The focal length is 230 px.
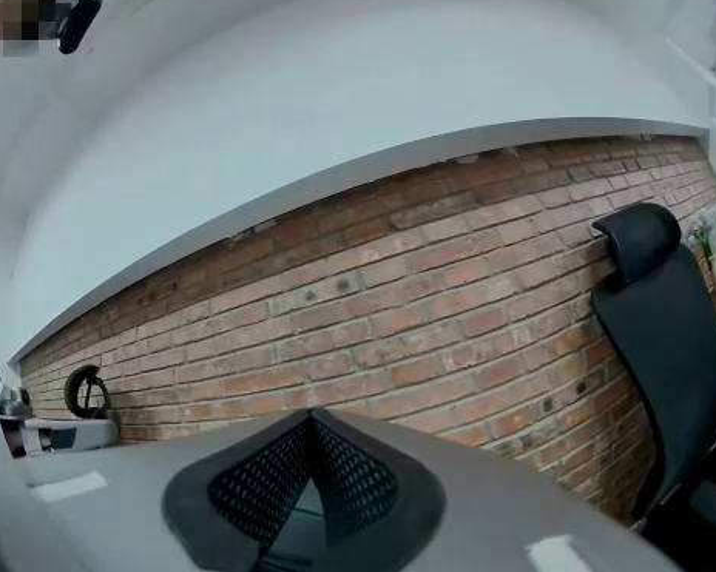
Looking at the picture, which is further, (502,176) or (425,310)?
(502,176)

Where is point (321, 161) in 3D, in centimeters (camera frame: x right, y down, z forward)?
(-7.2, -27.4, 47.2)

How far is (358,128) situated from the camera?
0.481 m

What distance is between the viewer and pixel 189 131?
0.562 meters

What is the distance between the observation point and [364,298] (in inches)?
21.22

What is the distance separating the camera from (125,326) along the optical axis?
1.953ft

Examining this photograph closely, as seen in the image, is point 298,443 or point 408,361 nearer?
point 298,443

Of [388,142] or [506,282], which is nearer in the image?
[388,142]

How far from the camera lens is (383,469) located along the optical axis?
0.205ft

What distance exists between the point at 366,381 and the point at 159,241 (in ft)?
2.106

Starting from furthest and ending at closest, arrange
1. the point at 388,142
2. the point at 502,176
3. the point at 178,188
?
the point at 502,176
the point at 178,188
the point at 388,142

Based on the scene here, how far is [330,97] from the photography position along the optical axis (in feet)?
1.680

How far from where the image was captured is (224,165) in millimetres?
503

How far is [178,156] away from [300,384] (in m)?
0.770

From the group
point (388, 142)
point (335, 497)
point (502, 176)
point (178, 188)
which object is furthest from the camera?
point (502, 176)

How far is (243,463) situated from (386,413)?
18.87 inches

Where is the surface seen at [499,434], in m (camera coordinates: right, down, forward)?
(0.323, 0.317, 0.433)

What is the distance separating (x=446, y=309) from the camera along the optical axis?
1.688 ft

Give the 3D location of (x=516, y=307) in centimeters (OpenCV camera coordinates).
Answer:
(36.6, 4.6, 49.8)

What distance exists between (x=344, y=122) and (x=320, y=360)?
0.559 metres

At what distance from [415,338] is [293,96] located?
2.313 ft

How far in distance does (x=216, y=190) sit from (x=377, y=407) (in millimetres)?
641

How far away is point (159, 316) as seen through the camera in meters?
0.586
